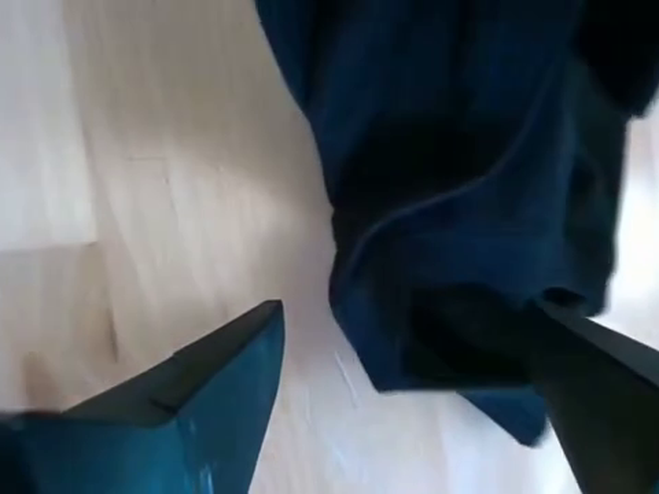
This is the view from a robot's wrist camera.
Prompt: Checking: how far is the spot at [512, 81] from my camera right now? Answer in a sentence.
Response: The distance between the lens and the spot at [512, 81] is 120 millimeters.

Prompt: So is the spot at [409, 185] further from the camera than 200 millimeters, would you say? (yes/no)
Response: No.

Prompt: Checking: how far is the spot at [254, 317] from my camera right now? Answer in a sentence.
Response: The camera sees the spot at [254, 317] at a depth of 91 millimeters.

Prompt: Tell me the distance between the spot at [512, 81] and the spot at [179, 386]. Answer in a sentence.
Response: In the real scene, the spot at [512, 81] and the spot at [179, 386] are separated by 112 millimeters, point to point.

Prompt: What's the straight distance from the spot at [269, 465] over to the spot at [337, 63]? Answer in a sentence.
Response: The distance separating the spot at [269, 465] and the spot at [337, 63] is roughly 117 millimeters.

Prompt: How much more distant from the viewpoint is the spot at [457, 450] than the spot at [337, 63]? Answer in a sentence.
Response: In this image, the spot at [457, 450] is behind the spot at [337, 63] by roughly 35 millimeters.

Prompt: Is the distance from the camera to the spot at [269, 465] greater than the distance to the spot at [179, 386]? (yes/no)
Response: Yes.

